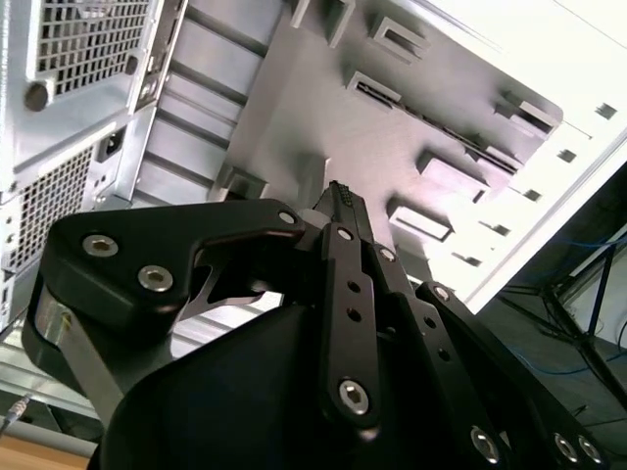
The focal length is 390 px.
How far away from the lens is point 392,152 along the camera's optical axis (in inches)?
12.10

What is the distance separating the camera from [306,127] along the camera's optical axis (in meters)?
0.30

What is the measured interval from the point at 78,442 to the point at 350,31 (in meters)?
1.04

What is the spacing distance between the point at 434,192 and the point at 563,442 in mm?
260

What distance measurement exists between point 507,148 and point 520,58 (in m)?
0.07

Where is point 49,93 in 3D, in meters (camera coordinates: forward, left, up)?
(0.154, 0.106, 0.056)

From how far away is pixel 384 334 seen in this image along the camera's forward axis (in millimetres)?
99

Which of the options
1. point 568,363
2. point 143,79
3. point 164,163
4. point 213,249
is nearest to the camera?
point 213,249

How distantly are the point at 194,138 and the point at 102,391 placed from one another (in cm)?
27.4

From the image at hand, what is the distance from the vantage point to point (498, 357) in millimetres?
102

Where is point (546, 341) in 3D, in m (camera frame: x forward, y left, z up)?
(1.578, -0.960, -0.450)

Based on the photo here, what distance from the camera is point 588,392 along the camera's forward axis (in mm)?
1762

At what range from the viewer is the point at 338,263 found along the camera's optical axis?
10.3cm

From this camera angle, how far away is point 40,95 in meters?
0.15

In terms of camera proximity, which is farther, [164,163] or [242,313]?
[242,313]

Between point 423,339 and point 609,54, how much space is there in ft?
0.97

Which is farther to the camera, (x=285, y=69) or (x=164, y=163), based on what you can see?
(x=164, y=163)

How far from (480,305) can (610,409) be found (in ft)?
6.73

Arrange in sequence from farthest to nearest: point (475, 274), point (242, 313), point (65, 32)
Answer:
point (242, 313), point (475, 274), point (65, 32)

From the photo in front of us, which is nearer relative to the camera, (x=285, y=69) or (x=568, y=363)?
(x=285, y=69)

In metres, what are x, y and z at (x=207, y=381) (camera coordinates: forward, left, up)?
(0.064, 0.017, -0.025)

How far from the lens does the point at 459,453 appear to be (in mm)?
63

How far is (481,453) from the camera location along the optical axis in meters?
0.07
